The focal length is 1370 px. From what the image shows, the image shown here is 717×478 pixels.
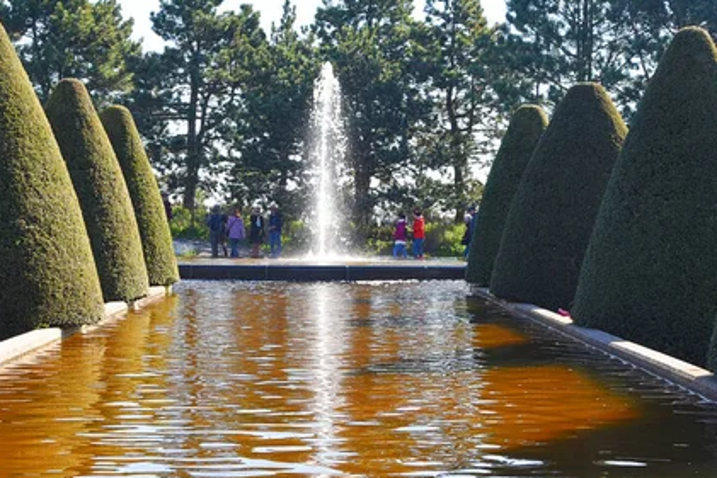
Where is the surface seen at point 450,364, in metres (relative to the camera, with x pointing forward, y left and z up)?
(12.80, -0.86, -1.17)

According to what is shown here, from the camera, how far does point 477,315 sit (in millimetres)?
19201

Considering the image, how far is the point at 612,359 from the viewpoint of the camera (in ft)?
43.0

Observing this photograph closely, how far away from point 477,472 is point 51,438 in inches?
107

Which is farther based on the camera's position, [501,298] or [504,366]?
[501,298]

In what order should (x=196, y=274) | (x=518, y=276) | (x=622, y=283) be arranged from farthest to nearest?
(x=196, y=274), (x=518, y=276), (x=622, y=283)

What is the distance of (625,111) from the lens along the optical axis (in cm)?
5166

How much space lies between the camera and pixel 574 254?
61.6ft

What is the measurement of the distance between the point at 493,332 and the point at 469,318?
2.33 m

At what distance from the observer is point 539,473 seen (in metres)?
7.41

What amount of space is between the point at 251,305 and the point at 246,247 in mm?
29288

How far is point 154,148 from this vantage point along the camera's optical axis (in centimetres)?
5951

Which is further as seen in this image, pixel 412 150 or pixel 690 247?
pixel 412 150

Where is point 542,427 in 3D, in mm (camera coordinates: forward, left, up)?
(9016, -1202, -1235)

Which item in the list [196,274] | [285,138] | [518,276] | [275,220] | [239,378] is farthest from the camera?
[285,138]

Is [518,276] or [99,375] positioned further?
[518,276]

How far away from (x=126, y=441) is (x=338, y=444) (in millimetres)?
1289

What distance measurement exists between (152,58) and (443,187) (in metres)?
14.1

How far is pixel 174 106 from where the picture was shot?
5946 cm

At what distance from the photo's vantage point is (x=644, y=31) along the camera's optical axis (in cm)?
5390

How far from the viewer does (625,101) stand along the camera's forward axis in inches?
2052

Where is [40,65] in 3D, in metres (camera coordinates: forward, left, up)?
(57.19, 13.41, 7.31)

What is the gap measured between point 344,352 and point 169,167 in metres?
47.9
